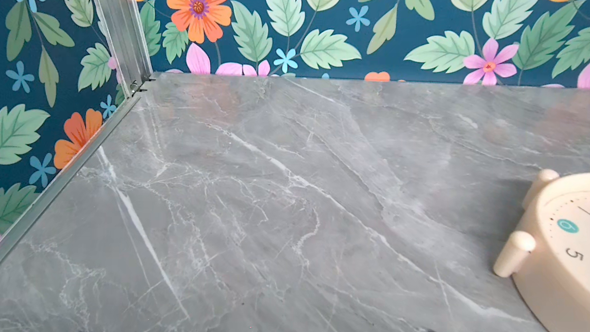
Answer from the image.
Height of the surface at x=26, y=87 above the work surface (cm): 5.3
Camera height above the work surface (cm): 19.1
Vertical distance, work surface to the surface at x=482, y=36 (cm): 4.2
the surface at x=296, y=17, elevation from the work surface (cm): 6.1
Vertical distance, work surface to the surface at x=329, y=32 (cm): 4.4
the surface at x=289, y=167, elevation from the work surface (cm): 0.0
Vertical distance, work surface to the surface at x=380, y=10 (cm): 7.0
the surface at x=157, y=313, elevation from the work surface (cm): 0.0
